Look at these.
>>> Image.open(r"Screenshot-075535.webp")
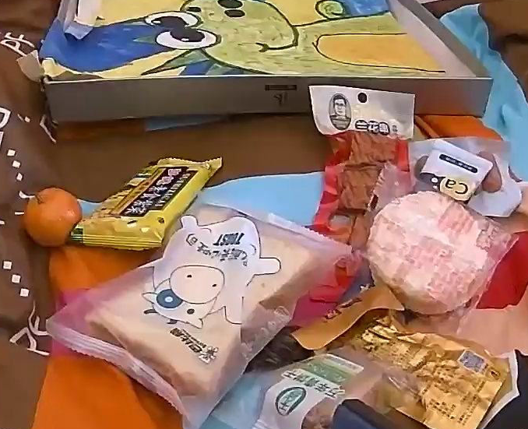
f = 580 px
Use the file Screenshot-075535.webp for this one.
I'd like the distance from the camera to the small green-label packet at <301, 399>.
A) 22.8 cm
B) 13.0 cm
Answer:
A
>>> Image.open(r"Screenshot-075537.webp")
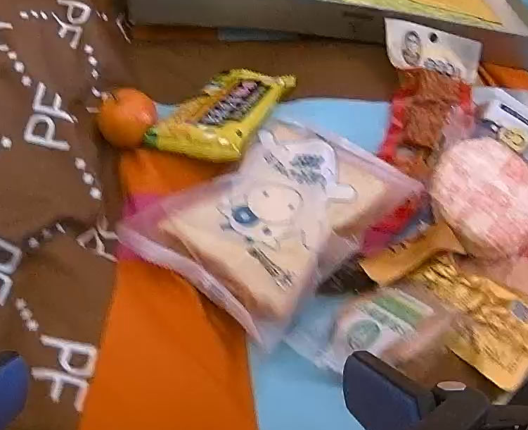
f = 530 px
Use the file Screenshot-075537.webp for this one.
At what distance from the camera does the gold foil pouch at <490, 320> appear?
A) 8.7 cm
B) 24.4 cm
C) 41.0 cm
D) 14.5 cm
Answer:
B
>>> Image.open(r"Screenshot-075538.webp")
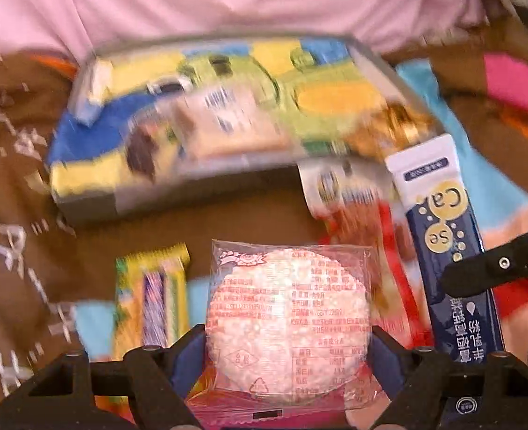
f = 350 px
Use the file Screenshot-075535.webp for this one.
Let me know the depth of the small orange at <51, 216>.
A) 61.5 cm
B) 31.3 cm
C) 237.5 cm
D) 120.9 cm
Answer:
B
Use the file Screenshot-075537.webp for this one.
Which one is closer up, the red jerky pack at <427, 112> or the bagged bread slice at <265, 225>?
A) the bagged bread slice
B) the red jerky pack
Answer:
A
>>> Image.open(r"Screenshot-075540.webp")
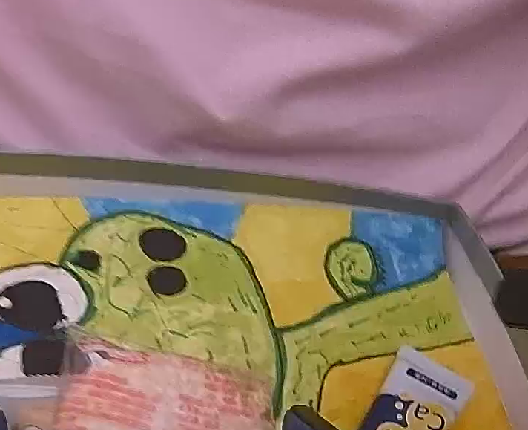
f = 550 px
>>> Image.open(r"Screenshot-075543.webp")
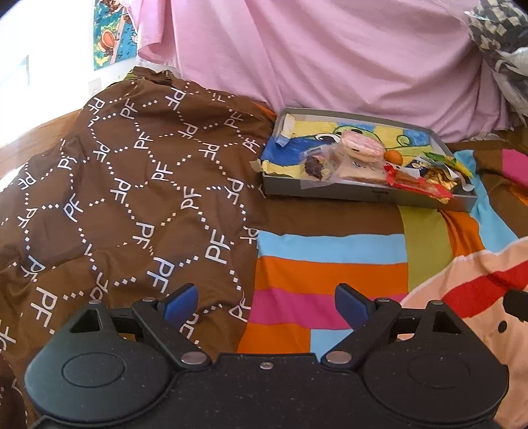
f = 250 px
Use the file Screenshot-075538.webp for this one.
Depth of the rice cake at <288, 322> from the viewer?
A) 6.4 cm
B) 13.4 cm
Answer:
B
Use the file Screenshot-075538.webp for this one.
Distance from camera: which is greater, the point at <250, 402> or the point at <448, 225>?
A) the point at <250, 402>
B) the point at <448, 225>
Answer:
B
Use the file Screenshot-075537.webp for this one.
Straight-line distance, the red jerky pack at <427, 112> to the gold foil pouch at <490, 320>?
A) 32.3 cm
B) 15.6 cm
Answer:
B
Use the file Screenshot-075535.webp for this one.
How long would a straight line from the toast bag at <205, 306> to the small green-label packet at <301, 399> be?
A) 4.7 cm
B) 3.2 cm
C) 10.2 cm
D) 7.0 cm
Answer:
D
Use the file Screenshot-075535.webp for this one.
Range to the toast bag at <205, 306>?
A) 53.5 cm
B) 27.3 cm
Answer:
B
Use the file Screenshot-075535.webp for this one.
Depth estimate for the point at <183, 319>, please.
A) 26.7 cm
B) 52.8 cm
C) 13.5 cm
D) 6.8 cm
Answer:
A
